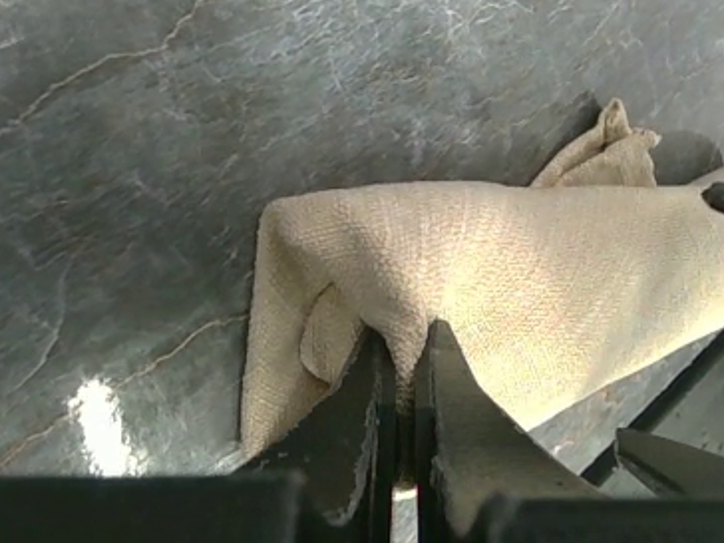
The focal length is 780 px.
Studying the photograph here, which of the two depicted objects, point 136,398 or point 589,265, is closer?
point 136,398

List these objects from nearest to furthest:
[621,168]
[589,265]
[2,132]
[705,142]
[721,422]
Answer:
[2,132] < [589,265] < [621,168] < [705,142] < [721,422]

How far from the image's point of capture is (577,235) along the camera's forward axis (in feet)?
0.572

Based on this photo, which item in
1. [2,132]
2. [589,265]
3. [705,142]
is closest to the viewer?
[2,132]

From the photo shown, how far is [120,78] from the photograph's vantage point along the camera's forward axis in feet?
0.362

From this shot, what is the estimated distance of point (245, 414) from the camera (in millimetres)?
154

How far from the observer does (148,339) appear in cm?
13.2

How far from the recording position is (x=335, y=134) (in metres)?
0.143

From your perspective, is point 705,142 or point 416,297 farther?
point 705,142

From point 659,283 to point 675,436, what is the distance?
8.83 inches

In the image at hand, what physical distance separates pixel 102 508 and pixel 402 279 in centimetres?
10.2

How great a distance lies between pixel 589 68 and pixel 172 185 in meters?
0.121

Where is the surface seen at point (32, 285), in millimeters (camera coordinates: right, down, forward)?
(-47, 2, 114)

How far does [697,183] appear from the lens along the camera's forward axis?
10.45 inches

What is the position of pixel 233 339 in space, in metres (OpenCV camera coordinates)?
(-0.023, 0.012, 0.146)

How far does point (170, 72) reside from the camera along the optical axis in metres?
0.115

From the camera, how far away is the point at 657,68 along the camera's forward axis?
8.81 inches

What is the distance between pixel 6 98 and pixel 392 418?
0.064m

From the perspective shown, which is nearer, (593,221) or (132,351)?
(132,351)

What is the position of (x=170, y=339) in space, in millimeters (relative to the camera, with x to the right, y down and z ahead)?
(-32, 11, 136)

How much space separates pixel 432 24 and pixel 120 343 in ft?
0.268

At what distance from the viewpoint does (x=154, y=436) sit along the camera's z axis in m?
0.142
